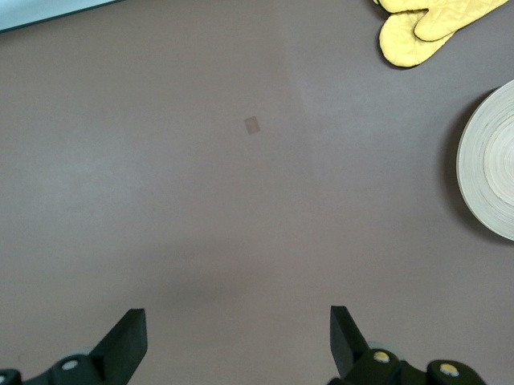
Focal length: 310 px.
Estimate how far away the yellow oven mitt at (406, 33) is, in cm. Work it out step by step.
Physical span: about 9.8 cm
Opposite edges: (389, 18), (430, 55)
Span in pixels = sqrt((430 - 389)^2 + (55 - 18)^2) = 55 px
Depth = focal length * physical span / span in pixels = 310 * 9.8 / 55 = 55.2 cm
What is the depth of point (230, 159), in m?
0.594
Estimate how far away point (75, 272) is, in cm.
63.0
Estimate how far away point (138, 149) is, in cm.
60.2
